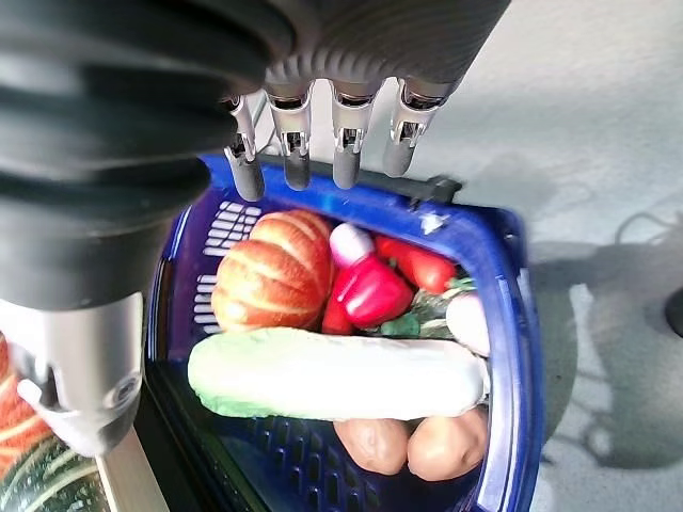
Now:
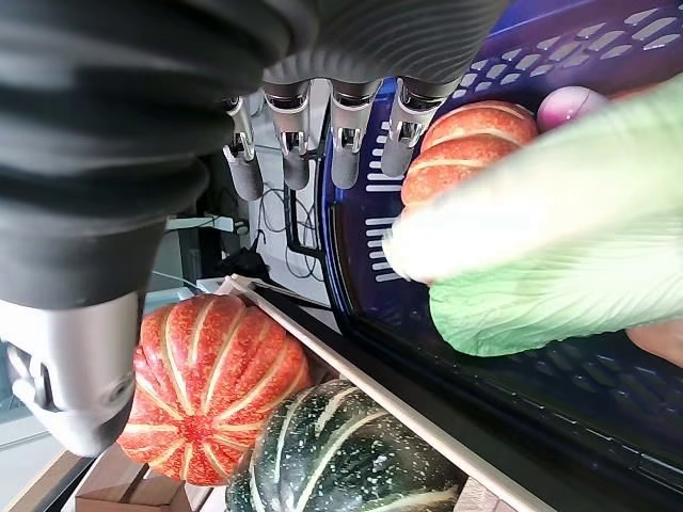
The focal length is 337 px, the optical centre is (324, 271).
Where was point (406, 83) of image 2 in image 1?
on the gripper
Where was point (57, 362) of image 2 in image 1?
on the gripper
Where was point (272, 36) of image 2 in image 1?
on the gripper
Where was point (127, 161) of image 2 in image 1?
on the gripper
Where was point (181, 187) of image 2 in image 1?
on the gripper
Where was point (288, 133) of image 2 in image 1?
on the gripper
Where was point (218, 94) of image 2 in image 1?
on the gripper
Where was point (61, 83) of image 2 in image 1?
on the gripper
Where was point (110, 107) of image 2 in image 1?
on the gripper
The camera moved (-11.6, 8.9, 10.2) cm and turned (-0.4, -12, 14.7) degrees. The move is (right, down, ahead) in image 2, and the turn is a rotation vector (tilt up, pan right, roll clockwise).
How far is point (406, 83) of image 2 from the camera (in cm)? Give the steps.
In image 1: it moves with the camera, so can't triangulate
Depth ≈ 11.6 cm
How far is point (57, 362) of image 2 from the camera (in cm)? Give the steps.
In image 1: it moves with the camera, so can't triangulate
Depth ≈ 6.4 cm
